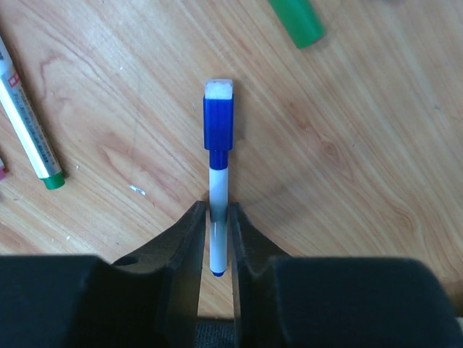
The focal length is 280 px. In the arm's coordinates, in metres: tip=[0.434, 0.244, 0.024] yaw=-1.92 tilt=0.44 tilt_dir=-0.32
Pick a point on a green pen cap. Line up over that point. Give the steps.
Green pen cap: pixel (55, 181)
Where the gripper would land: (217, 209)
Error right in the image: about -0.080 m
Error up in the image: about 0.017 m
Image right, in the arm's axes = (cos(yaw), sin(yaw)) = (cos(-1.92), sin(-1.92)) = (-0.342, -0.940)
Image up, in the arm's axes = (-sin(yaw), cos(yaw)) = (0.940, -0.342)
Move = error right * image right + error up * image up = -0.080 * (-0.342, -0.940) + 0.017 * (0.940, -0.342) = (0.043, 0.069) m
Goal = tip + move = (0.434, 0.244) + (0.043, 0.069) = (0.477, 0.313) m
Distance to move = sqrt(0.043^2 + 0.069^2) = 0.081 m
Lined up before the move (within 0.02 m)? 0.081 >= 0.02, so no
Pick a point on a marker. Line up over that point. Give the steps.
Marker: pixel (218, 103)
Where the gripper would land: (217, 209)
Error right in the image: about 0.002 m
Error up in the image: about 0.057 m
Image right, in the arm's axes = (cos(yaw), sin(yaw)) = (cos(-1.92), sin(-1.92)) = (-0.342, -0.940)
Image up, in the arm's axes = (-sin(yaw), cos(yaw)) = (0.940, -0.342)
Move = error right * image right + error up * image up = 0.002 * (-0.342, -0.940) + 0.057 * (0.940, -0.342) = (0.053, -0.021) m
Goal = tip + move = (0.434, 0.244) + (0.053, -0.021) = (0.487, 0.223) m
Distance to move = sqrt(0.053^2 + (-0.021)^2) = 0.057 m
Lined up before the move (within 0.02 m)? 0.057 >= 0.02, so no
